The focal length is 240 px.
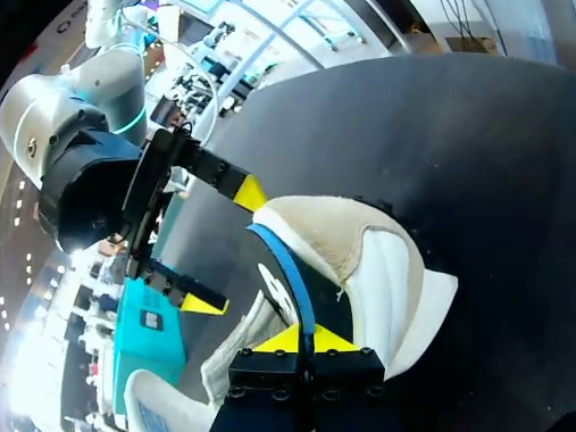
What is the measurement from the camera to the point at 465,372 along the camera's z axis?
0.311 feet

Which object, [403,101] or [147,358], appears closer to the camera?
[403,101]

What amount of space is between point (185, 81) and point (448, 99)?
2708 millimetres

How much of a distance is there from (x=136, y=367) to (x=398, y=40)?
237.9 centimetres

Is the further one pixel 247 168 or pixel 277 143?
pixel 247 168

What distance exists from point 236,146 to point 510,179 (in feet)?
2.057

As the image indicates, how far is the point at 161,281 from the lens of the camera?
0.589 feet

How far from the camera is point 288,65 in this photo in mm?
3209

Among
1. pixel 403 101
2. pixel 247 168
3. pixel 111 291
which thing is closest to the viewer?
pixel 403 101

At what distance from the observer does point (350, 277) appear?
8.6cm

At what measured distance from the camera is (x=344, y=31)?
231.6 centimetres

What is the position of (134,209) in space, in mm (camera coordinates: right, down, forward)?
(-117, -7, 156)

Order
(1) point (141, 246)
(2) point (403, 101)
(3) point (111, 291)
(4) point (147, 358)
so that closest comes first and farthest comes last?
(1) point (141, 246) < (2) point (403, 101) < (4) point (147, 358) < (3) point (111, 291)

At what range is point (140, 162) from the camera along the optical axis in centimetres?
14.6

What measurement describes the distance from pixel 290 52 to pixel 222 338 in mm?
4038

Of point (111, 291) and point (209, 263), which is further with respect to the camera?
point (111, 291)

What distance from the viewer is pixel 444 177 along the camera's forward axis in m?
0.165

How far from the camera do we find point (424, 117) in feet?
0.666

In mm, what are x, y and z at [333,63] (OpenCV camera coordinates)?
(449, -1659, 2183)

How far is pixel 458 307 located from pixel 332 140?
0.252 metres

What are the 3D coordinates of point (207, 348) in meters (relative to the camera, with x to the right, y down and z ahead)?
(-0.137, 0.214, 0.337)

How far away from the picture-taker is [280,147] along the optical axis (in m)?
0.420

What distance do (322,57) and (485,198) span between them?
308.9 centimetres
